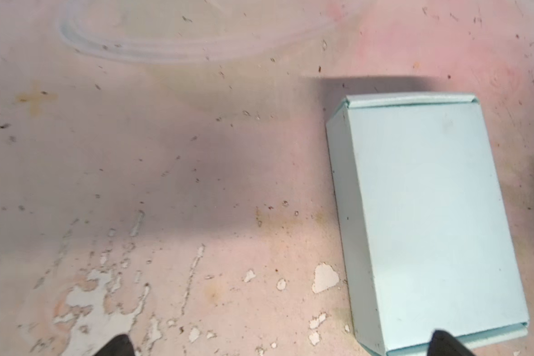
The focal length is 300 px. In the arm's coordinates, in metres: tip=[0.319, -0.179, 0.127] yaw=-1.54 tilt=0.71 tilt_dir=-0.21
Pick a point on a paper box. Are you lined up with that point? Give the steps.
Paper box: pixel (425, 220)
Where the gripper would land if lowered vertically: (239, 289)
Gap right in the image ≈ 0.114 m
Gap up in the image ≈ 0.041 m
Image right, in the arm's axes = (cos(yaw), sin(yaw)) = (cos(-1.54), sin(-1.54)) = (0.031, -1.000)
Image up, in the arm's axes = (-sin(yaw), cos(yaw)) = (1.000, 0.031)
Move = gap right × image right + gap up × image up = 0.114 × (0.031, -1.000) + 0.041 × (1.000, 0.031) = (0.045, -0.113) m
New position = tip + move = (0.319, -0.179) + (0.045, -0.113) = (0.364, -0.292) m
Distance to move = √(0.045² + (-0.113)²) = 0.122 m
Lined up (within 0.02 m)? 0.122 ≥ 0.02, so no
